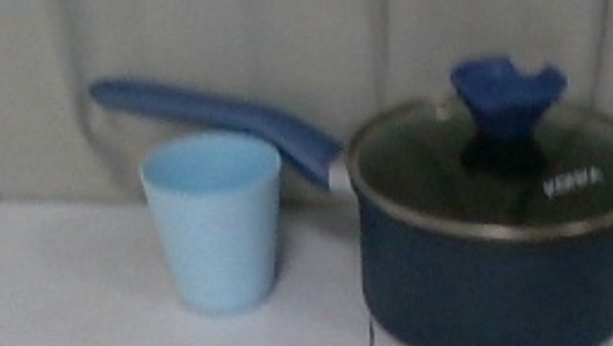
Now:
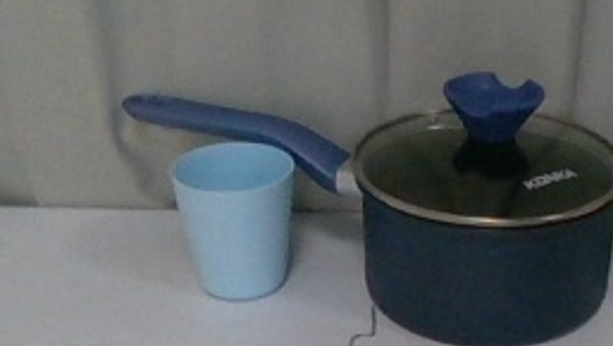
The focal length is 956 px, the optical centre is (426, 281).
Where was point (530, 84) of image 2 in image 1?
[549, 72]
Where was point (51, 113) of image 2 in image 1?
[9, 100]
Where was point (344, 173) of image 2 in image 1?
[337, 169]
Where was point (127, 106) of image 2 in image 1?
[94, 93]
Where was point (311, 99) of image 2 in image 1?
[301, 84]
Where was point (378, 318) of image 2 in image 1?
[376, 334]
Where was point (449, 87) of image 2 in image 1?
[457, 74]
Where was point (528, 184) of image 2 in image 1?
[547, 187]
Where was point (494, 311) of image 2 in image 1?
[509, 332]
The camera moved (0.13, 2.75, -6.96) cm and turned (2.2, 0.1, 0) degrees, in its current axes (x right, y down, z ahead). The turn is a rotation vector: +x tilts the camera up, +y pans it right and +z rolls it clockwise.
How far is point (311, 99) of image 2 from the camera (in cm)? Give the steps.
In image 1: (301, 84)
Lens distortion: small
With the camera's turn undone = (301, 84) rotated by (-2.2, -0.1, 0) degrees = (300, 122)
Disparity in y = 122 - 99 = 23 px
Pixels from centre = 122 - 281 = -159 px
Depth = (focal length * move down - pixels from centre * move ahead) / disparity = (956 * 2.75 - (-159) * (-6.96)) / 23 = (2629 - 1106.64) / 23 = 1522.36 / 23 = 66.2 cm
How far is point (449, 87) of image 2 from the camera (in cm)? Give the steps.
In image 1: (457, 74)
Lens distortion: small
With the camera's turn undone = (457, 74) rotated by (-2.2, -0.1, 0) degrees = (455, 112)
Disparity in y = 112 - 87 = 25 px
Pixels from centre = 112 - 281 = -169 px
Depth = (focal length * move down - pixels from centre * move ahead) / disparity = (956 * 2.75 - (-169) * (-6.96)) / 25 = (2629 - 1176.24) / 25 = 1452.76 / 25 = 58.1 cm
